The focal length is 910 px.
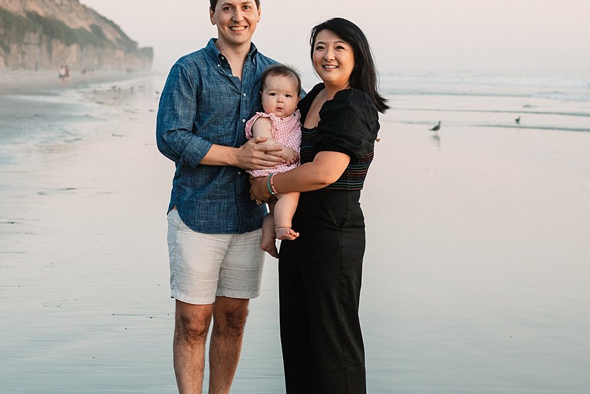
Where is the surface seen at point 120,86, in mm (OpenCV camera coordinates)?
(-10908, -6874, 56760)

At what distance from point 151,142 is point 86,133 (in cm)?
259

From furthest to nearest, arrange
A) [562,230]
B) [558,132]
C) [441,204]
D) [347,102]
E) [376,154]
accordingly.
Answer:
1. [558,132]
2. [376,154]
3. [441,204]
4. [562,230]
5. [347,102]

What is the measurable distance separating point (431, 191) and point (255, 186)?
7.15 m

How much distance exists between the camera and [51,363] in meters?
4.12

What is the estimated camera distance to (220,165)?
3.36 m

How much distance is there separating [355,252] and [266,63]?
2.74 ft

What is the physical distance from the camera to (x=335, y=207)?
10.6 ft

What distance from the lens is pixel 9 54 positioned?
71928 mm

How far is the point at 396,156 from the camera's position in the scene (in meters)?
14.4

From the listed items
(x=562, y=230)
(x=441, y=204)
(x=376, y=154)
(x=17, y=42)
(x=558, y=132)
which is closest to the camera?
(x=562, y=230)

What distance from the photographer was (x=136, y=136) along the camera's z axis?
17.8m

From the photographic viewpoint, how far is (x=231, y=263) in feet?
11.5

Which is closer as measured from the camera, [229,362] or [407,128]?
[229,362]

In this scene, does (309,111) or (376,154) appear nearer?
(309,111)

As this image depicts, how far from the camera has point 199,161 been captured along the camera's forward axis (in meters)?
3.29

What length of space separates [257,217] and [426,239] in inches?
161

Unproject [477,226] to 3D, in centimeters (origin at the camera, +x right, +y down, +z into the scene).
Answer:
(159, 25, 796)

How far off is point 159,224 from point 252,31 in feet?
15.1

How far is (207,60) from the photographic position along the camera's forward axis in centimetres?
343

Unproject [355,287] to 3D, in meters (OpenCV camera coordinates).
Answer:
(0.22, 0.33, 3.31)

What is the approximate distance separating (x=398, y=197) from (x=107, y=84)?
175ft

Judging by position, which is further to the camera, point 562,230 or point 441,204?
point 441,204
